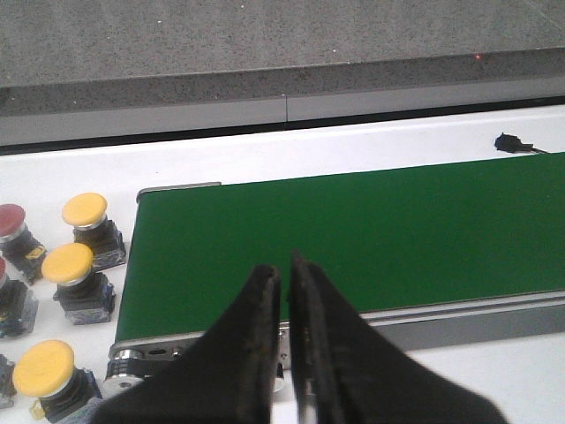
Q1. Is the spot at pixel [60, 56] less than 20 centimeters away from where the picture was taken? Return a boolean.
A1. false

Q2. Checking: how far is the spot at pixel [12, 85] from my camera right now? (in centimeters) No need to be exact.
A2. About 50 centimeters.

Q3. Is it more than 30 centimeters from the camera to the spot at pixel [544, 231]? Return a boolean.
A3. true

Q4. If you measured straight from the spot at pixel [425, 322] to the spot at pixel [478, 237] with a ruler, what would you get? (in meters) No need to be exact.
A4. I'd say 0.09 meters.

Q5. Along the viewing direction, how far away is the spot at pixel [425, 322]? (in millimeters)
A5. 334 millimeters.

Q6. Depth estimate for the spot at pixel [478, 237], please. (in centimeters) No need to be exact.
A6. Roughly 36 centimeters from the viewpoint.

